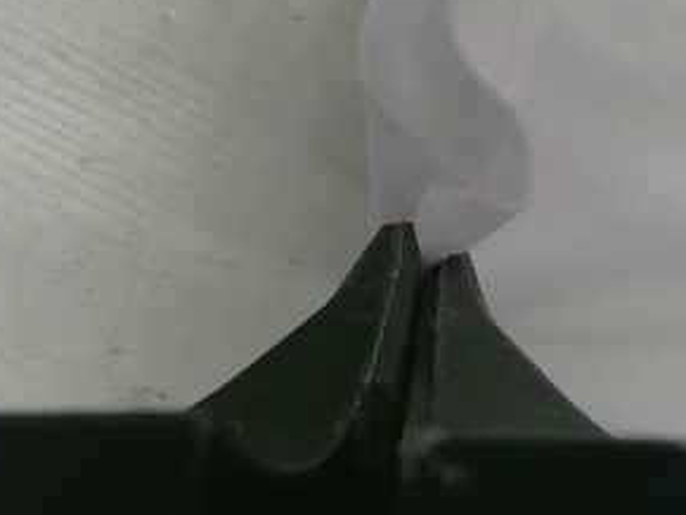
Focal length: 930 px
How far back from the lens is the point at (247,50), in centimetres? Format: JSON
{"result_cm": 18.5}
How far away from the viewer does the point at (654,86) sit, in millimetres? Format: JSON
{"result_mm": 191}
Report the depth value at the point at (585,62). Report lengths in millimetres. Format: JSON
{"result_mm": 189}
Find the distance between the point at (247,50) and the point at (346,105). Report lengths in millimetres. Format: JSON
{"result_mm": 23}
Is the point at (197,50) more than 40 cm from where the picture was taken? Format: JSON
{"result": false}
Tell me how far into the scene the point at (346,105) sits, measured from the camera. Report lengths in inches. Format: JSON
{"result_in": 7.5}
